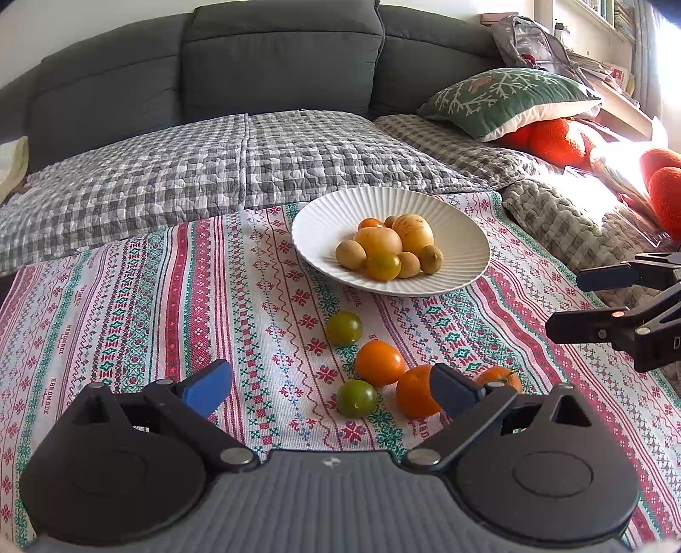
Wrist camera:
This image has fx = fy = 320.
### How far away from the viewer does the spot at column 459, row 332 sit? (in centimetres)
~26.9 centimeters.

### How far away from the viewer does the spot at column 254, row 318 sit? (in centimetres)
~26.9 centimeters.

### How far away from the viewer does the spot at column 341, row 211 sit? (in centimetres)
~37.7 centimeters.

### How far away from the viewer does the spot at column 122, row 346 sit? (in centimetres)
~24.3 centimeters.

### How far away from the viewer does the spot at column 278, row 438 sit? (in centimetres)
~19.0 centimeters.

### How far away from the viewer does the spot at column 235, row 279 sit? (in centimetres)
~31.1 centimeters.

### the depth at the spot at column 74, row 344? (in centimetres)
~23.7 centimeters.

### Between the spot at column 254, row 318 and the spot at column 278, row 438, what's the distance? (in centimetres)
~11.2 centimeters.

